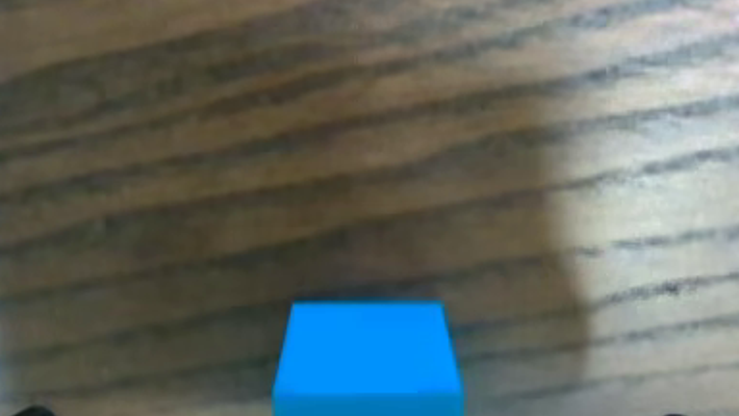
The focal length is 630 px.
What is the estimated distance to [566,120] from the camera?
9.9 centimetres

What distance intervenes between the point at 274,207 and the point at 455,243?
30 mm

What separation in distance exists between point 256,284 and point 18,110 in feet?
0.150

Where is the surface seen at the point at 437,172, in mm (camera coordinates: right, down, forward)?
(11, -5, 101)

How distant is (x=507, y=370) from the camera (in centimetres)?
11.1

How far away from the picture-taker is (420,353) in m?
0.092

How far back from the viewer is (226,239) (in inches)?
4.07

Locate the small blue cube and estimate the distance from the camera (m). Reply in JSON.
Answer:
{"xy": [368, 411], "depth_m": 0.083}

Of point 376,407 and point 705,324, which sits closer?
point 376,407

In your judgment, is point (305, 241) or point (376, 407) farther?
point (305, 241)

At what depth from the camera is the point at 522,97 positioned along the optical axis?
0.098m

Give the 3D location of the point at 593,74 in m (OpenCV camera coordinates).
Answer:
(0.034, -0.020, 0.097)

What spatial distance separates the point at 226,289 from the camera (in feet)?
0.348

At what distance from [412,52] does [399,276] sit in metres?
0.036

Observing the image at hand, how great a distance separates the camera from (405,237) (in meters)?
0.104

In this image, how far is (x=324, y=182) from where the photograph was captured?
10.1 centimetres

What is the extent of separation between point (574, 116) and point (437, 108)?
0.021 metres
